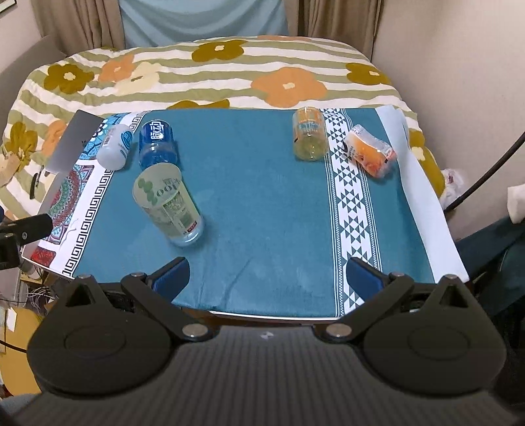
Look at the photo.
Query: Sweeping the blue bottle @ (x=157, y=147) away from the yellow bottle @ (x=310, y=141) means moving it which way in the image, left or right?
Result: Left
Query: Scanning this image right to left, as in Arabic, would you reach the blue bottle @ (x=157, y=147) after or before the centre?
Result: After
